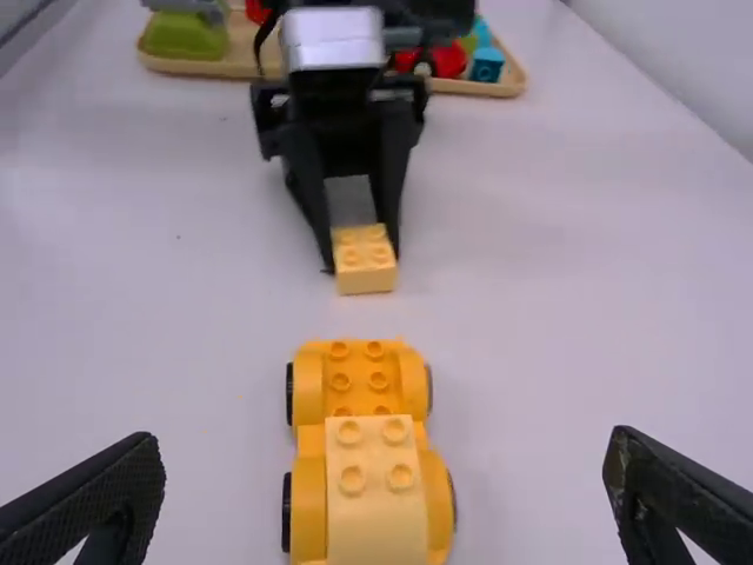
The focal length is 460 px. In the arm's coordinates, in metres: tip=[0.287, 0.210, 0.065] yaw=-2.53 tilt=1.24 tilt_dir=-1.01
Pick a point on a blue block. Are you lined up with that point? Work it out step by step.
Blue block: pixel (487, 58)
Going straight down, the gripper lands at: (352, 551)
Gap right in the picture ~ 0.112 m
Gap up in the picture ~ 0.423 m
Picture right, in the arm's axes = (cos(yaw), sin(yaw)) = (cos(-2.53), sin(-2.53)) = (-0.819, -0.574)
Picture up, in the arm's axes = (-sin(yaw), cos(yaw)) = (0.574, -0.819)
Move = gap right * picture right + gap up * picture up = 0.112 * (-0.819, -0.574) + 0.423 * (0.574, -0.819) = (0.151, -0.411) m
New position = tip + move = (0.287, 0.210) + (0.151, -0.411) = (0.438, -0.201) m
Length of the move = sqrt(0.151**2 + (-0.411)**2) = 0.438 m
Lined up (within 0.02 m)? 0.438 >= 0.02, so no
